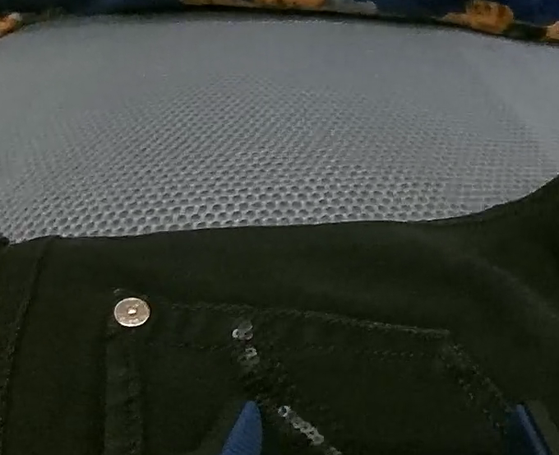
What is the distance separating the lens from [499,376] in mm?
142

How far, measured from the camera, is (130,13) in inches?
17.57

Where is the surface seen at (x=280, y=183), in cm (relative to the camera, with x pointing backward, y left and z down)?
(-24.1, 0.0, -2.1)

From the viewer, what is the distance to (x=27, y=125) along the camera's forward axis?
28.4 cm

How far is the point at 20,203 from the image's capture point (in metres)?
0.227

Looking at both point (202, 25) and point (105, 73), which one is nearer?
point (105, 73)

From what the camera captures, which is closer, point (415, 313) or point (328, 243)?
point (415, 313)

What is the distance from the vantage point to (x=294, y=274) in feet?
0.552

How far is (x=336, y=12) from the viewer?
448mm

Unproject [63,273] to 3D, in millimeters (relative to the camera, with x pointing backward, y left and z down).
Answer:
(-153, 71, 13)

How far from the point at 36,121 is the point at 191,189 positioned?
0.443 feet

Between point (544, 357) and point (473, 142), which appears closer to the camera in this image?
point (544, 357)

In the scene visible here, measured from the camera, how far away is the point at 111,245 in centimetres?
17.1

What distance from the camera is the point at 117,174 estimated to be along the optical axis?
244 mm

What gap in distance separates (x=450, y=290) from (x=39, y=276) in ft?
0.456

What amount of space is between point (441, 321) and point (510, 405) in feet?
0.119

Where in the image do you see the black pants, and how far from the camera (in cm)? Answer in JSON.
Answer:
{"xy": [545, 310], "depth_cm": 16.4}

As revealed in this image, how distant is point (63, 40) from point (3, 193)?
0.225m
